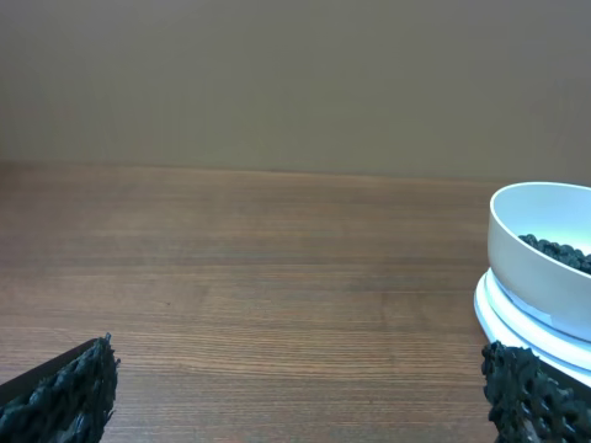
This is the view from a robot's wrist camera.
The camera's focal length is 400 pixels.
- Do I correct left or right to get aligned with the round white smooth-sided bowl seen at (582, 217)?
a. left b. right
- b. right
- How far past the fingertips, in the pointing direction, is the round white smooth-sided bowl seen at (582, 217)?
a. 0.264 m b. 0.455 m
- a. 0.264 m
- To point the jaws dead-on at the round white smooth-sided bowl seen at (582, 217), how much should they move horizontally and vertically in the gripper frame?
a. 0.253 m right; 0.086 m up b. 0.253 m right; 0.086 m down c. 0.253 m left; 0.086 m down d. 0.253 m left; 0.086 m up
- b. 0.253 m right; 0.086 m down
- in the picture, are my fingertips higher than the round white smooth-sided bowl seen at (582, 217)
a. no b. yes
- a. no
